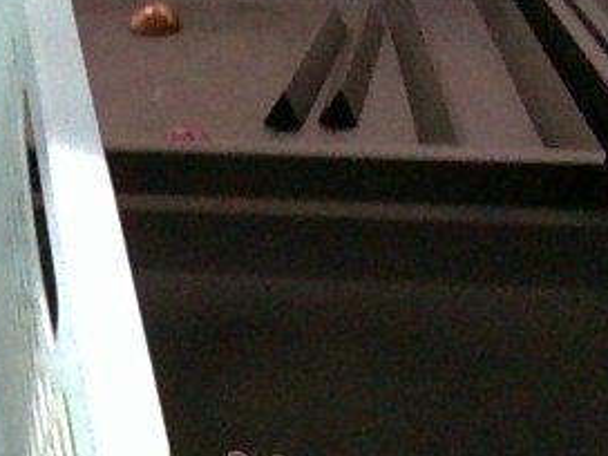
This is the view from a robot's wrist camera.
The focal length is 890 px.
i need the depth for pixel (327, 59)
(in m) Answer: 1.223 m
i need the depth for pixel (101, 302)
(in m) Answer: 0.231 m
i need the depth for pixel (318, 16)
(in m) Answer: 1.408 m
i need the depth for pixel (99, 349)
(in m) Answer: 0.219 m
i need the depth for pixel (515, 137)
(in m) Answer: 1.079 m
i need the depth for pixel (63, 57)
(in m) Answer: 0.296 m
